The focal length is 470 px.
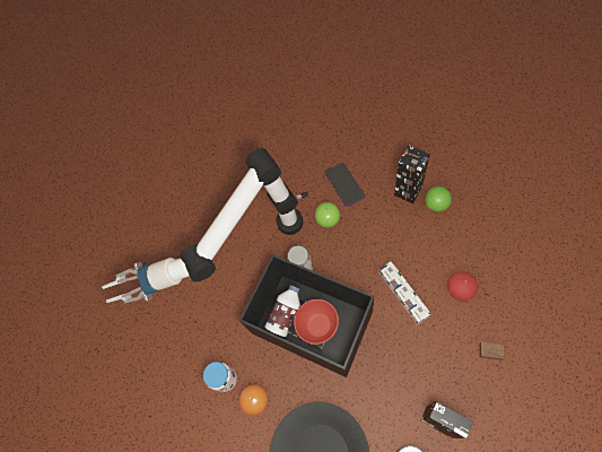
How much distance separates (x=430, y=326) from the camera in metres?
1.337

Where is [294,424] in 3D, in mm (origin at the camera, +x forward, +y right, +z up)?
(1262, -18, -529)

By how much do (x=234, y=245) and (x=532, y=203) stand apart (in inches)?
37.52

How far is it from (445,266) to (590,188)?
0.534 meters

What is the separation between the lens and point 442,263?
4.616 ft

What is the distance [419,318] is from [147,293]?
0.735 m

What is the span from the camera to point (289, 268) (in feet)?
4.355

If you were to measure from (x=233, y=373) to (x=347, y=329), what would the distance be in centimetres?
34.3

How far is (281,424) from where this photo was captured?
49.54 inches

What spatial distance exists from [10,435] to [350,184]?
1.240m

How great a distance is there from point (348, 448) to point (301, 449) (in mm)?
124

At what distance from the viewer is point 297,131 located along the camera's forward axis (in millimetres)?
1667

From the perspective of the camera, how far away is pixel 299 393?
1.304m

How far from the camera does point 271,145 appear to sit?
1.656m

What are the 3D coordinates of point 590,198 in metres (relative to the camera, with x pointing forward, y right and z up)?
(1.438, 0.901, 0.086)

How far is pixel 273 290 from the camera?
141.7cm

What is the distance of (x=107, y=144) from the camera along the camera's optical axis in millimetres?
1742

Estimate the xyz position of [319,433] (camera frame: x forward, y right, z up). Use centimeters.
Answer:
(125.4, 4.8, -54.9)
